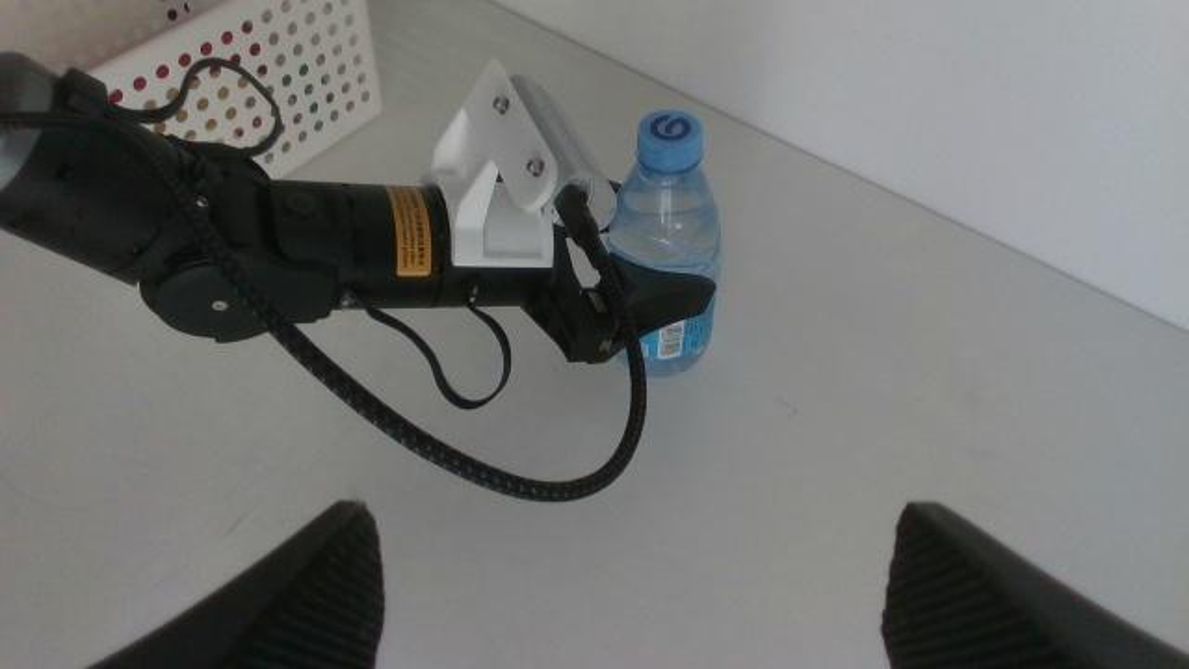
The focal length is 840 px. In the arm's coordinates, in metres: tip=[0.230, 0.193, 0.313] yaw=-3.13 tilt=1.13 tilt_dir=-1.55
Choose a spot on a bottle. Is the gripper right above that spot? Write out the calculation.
Bottle: pixel (673, 207)
Spot straight below the gripper: below the image
Error right in the image ≈ 0.029 m
Error up in the image ≈ 0.281 m
Image right, in the arm's axes = (cos(yaw), sin(yaw)) = (cos(-3.13), sin(-3.13)) = (-1.000, -0.012)
Image up, in the arm's axes = (-sin(yaw), cos(yaw)) = (0.012, -1.000)
Move = error right × image right + error up × image up = 0.029 × (-1.000, -0.012) + 0.281 × (0.012, -1.000) = (-0.026, -0.281) m
Goal = tip + move = (0.230, 0.193) + (-0.026, -0.281) = (0.204, -0.088) m
Length of the move = √((-0.026)² + (-0.281)²) = 0.282 m
Lined up (within 0.02 m)? 0.282 ≥ 0.02, so no
